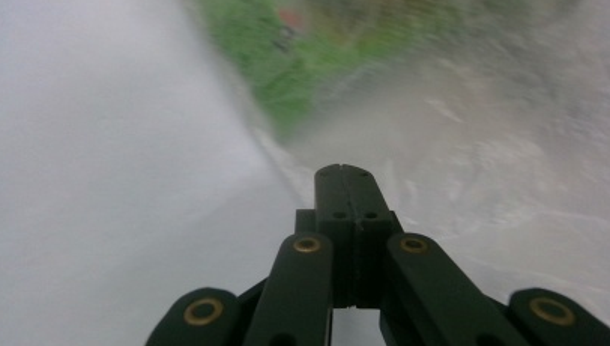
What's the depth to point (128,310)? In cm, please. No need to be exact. 12
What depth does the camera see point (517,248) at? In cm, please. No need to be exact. 14
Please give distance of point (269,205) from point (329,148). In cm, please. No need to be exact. 4
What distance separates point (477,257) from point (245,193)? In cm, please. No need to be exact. 10
